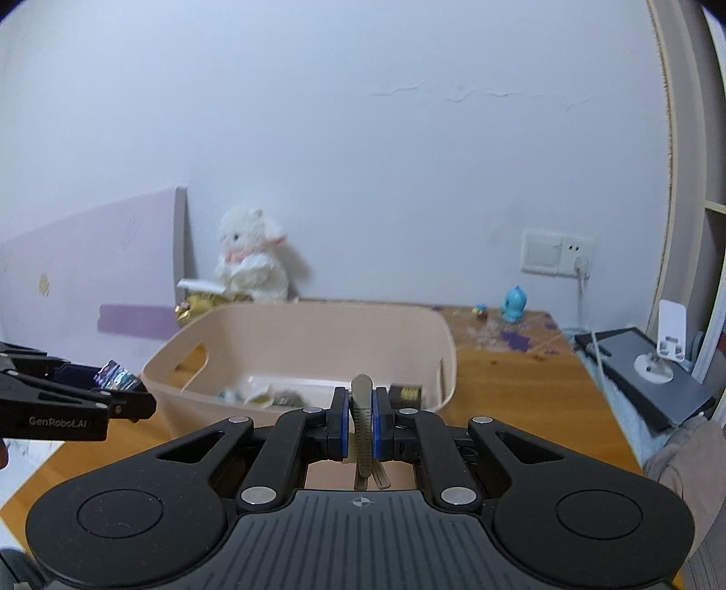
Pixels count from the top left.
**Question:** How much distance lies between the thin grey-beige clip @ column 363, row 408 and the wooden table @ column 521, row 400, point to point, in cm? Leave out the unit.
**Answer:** 36.8

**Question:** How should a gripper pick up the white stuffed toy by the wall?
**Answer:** Squeeze its body gently and lift

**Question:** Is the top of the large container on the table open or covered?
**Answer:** Open

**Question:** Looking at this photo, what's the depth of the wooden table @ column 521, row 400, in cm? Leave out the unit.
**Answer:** 41.1

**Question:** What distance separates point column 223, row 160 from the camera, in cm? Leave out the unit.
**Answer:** 66.8

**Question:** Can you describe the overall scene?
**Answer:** A black gripper holds a thin, pale upright item in front of a wooden table. On the table is a pale bin with some small things inside, with a white plush toy behind it and a small blue figure to the right. Another robot arm reaches in from the left, and a plain white wall with a switch and socket is in the background.

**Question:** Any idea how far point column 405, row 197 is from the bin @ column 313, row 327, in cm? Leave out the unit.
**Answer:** 36.8

